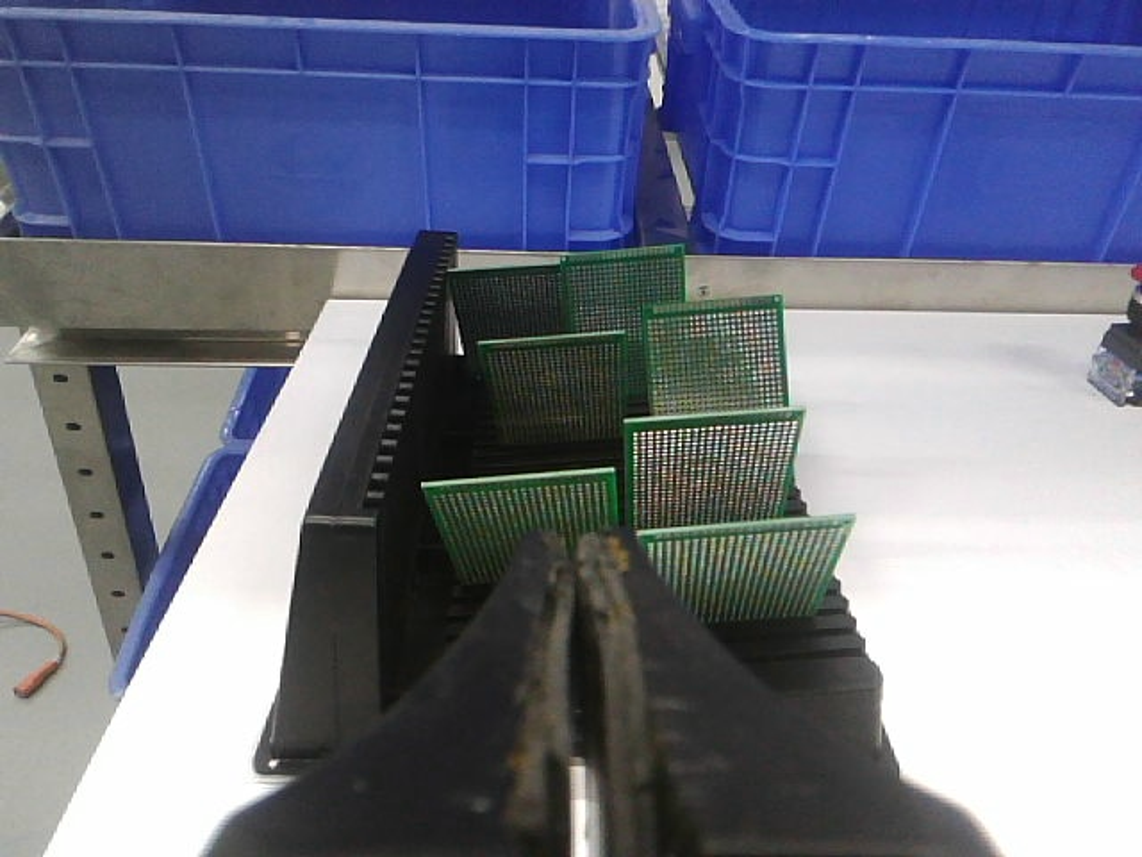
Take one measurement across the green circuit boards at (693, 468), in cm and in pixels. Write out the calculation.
True size ≈ 6.0 cm
Endpoints: (625, 474), (794, 461)
Size in pixels = √((794 − 625)² + (474 − 461)²) = 169 px
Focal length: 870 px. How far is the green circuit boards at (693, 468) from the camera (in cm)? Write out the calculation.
Depth = focal length × true size ÷ size in pixels = 870 × 6.0 ÷ 169 = 30.9 cm
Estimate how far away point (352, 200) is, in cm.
57.5
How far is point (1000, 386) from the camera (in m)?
0.529
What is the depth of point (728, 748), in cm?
6.7
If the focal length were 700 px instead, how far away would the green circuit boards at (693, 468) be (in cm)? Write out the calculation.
Depth = focal length × true size ÷ size in pixels = 700 × 6.0 ÷ 169 = 24.9 cm
